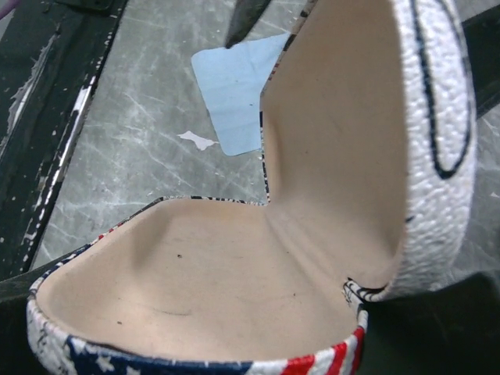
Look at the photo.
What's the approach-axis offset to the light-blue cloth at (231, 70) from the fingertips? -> 28 centimeters ahead.
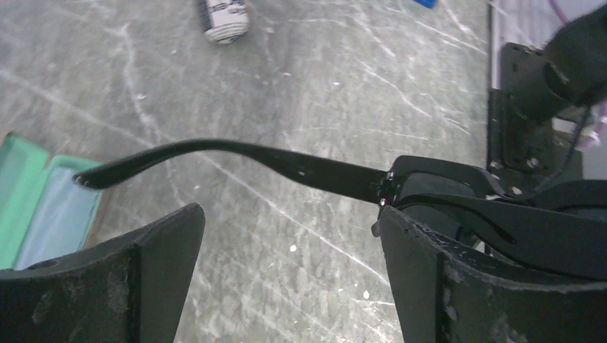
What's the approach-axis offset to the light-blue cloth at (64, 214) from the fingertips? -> 9 centimeters ahead.
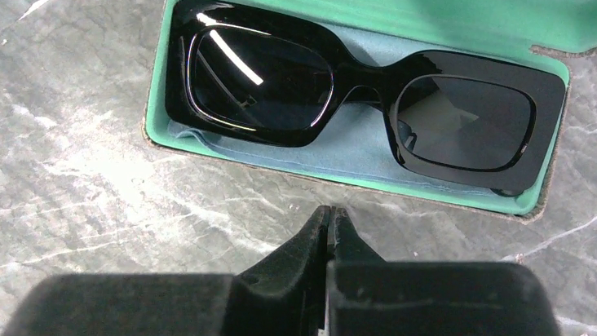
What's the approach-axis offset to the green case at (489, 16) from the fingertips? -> 4 centimeters ahead.
